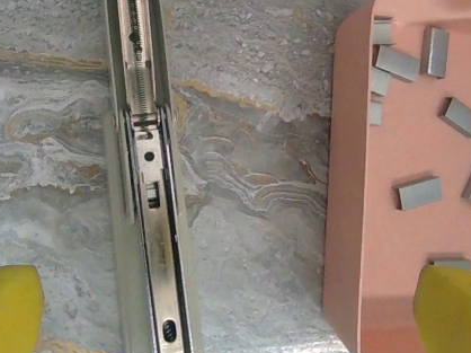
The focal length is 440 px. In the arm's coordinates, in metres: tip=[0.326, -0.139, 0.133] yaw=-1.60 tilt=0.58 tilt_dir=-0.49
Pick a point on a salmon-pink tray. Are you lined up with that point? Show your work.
Salmon-pink tray: pixel (347, 194)
Where the gripper would land: (165, 226)
Error right in the picture ≈ 0.083 m
Error up in the picture ≈ 0.011 m
Picture right, in the arm's axes = (cos(yaw), sin(yaw)) = (cos(-1.60), sin(-1.60)) = (-0.029, -1.000)
Picture up, in the arm's axes = (-sin(yaw), cos(yaw)) = (1.000, -0.029)
Move = error right * picture right + error up * picture up = 0.083 * (-0.029, -1.000) + 0.011 * (1.000, -0.029) = (0.009, -0.083) m
Target = tip + move = (0.326, -0.139) + (0.009, -0.083) = (0.335, -0.222) m
Distance to move = sqrt(0.009^2 + (-0.083)^2) = 0.083 m
Lined up (within 0.02 m)? 0.083 >= 0.02, so no
